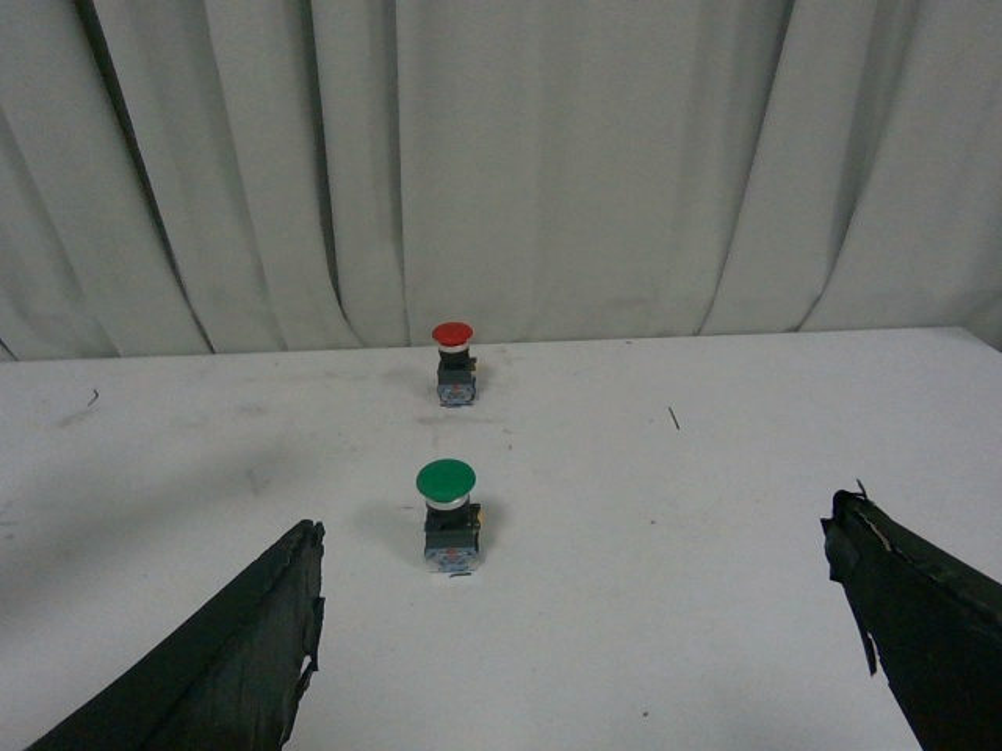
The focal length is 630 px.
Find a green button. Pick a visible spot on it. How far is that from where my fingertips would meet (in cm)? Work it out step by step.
Where the fingertips would meet: pixel (550, 523), depth ≈ 10.0 cm
Green button: pixel (446, 481), depth ≈ 39.6 cm
Forward = object depth - fingertip depth = 39.6 - 10.0 = 29.6 cm
Right of the fingertips ≈ -4.3 cm
Down from the fingertips ≈ 4.0 cm
Straight-line distance = √(forward² + right² + down²) = √(29.6² + (-4.3)² + 4.0²) = 30.2 cm
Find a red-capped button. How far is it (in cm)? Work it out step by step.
Pixel: (450, 335)
Opposite edges: (432, 334), (472, 334)
Size in the image = 472 - 432 = 40 px
Actual size ≈ 3.6 cm
Depth = focal length · actual size / size in the image = 630 · 3.6 / 40 = 56.7 cm
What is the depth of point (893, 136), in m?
0.573
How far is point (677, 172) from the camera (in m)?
0.599
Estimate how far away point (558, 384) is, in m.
0.639
